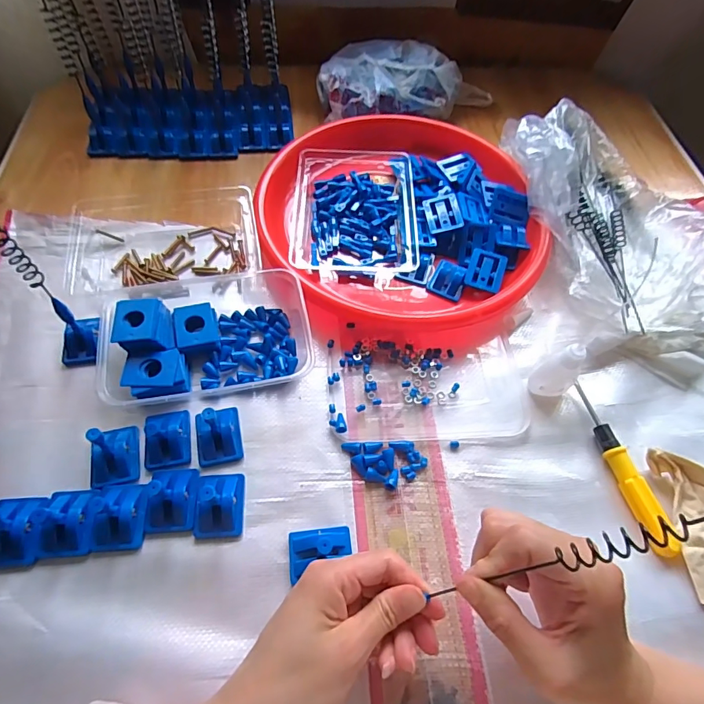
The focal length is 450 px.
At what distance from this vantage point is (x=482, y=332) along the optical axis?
428 mm

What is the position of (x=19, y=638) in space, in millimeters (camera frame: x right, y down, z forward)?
(-210, 181, 283)

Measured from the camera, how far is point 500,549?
24.3 cm

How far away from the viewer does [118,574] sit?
1.012 ft

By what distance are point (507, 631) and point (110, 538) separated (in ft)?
0.852

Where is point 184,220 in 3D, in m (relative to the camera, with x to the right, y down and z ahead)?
(-0.181, -0.142, 0.485)

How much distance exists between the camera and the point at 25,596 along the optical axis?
29.7 centimetres

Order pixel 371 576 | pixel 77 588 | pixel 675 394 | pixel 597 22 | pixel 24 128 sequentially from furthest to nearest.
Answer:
pixel 597 22, pixel 24 128, pixel 675 394, pixel 77 588, pixel 371 576

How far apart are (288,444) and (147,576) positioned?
13.1cm

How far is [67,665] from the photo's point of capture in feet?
0.914

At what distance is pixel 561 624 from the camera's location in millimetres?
236

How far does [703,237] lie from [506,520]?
35.2cm

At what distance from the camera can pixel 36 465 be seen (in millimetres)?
339

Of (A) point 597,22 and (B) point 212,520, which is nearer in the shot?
(B) point 212,520

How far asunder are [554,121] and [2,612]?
652 mm

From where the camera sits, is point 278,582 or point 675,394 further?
point 675,394

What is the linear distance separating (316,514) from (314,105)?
0.534m

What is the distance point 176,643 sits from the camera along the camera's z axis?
288 millimetres

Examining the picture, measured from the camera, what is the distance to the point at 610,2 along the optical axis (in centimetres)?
61.8

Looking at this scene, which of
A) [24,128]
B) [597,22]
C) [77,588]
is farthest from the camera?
[597,22]

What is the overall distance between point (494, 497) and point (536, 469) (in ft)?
0.146

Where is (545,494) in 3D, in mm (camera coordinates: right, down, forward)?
(153, 112, 354)

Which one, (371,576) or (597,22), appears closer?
(371,576)
